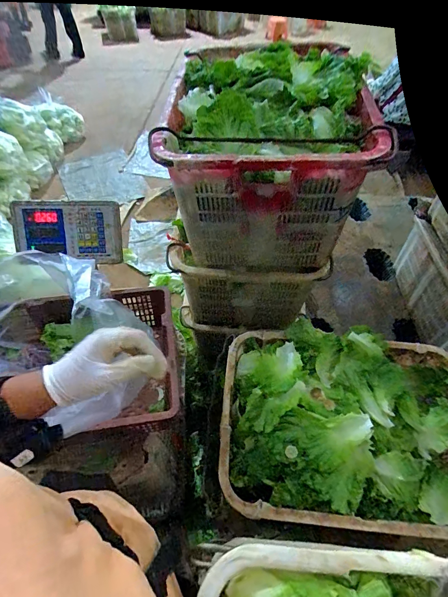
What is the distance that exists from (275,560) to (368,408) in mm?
530

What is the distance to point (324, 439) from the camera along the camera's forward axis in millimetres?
762

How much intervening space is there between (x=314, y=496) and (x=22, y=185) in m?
2.169

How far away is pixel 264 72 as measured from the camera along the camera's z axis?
72.5 centimetres

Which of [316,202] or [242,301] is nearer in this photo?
[316,202]

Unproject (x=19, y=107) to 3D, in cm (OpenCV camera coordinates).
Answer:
(-127.1, -119.3, 192.2)

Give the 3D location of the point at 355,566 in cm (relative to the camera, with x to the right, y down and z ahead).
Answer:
(15.8, 32.2, 37.1)

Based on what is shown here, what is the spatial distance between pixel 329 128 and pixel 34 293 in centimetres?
73.3

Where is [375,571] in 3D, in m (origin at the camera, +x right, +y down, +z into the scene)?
(0.182, 0.329, 0.371)

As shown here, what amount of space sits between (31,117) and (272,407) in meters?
2.273

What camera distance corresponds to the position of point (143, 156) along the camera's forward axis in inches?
94.05

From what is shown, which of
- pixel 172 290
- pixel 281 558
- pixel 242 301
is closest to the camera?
pixel 281 558

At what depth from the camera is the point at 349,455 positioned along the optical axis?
0.732 meters

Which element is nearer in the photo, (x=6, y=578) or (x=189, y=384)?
(x=6, y=578)

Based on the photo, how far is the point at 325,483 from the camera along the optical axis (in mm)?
717

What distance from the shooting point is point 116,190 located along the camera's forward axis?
2.279 m

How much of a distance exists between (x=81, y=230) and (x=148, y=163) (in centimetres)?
182.0

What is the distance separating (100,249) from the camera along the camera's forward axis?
74.2cm

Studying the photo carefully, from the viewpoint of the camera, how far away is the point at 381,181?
204.6 centimetres

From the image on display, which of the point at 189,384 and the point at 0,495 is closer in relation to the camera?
the point at 0,495

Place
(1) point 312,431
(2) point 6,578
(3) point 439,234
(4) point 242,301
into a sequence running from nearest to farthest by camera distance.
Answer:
1. (2) point 6,578
2. (1) point 312,431
3. (4) point 242,301
4. (3) point 439,234

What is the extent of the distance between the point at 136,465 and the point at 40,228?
60.3 cm

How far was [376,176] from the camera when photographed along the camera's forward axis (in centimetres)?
206.2
